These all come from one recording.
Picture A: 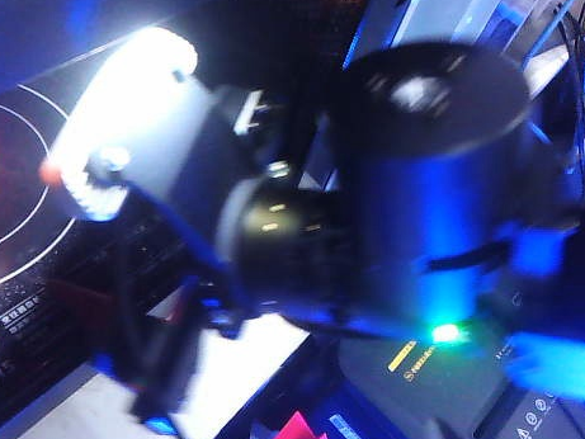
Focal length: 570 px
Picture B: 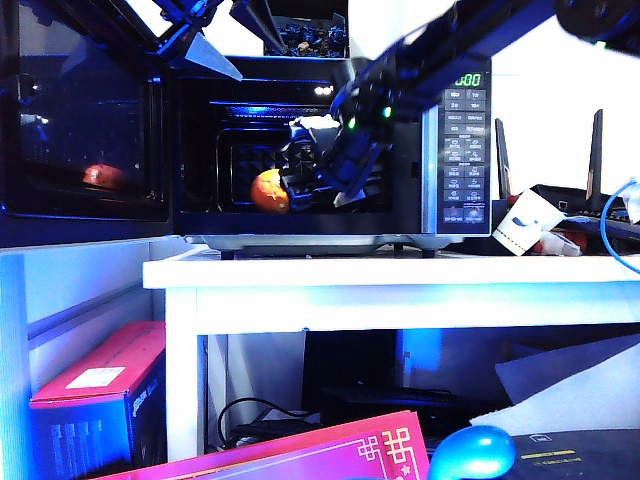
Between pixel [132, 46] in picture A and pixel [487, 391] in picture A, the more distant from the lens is pixel [487, 391] in picture A.
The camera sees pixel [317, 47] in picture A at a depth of 279 mm.
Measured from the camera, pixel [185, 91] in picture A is 205 mm away.
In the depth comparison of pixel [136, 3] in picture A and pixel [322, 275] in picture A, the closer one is pixel [136, 3] in picture A.
